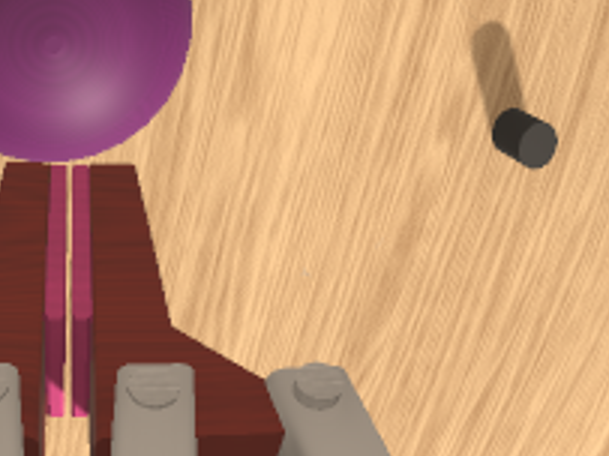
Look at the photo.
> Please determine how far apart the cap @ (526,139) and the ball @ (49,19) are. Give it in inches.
Around 6.3 inches, point to point.
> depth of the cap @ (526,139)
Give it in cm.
Around 24.6 centimetres.
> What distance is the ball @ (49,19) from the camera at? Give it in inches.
The ball @ (49,19) sits about 5.5 inches away.
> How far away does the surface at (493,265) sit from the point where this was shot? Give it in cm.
Approximately 28.4 centimetres.
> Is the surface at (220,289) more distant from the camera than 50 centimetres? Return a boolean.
False
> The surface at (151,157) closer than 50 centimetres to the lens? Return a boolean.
True
